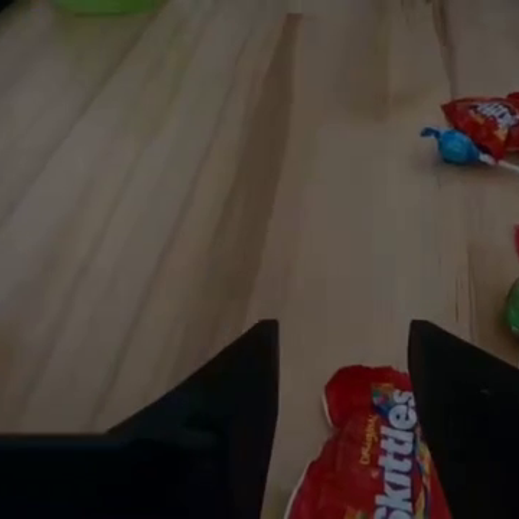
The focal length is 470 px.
Question: I need to know which of the blue lollipop @ (456,147) and the red packet @ (369,447) is closer to the gripper fingertips.
Answer: The red packet.

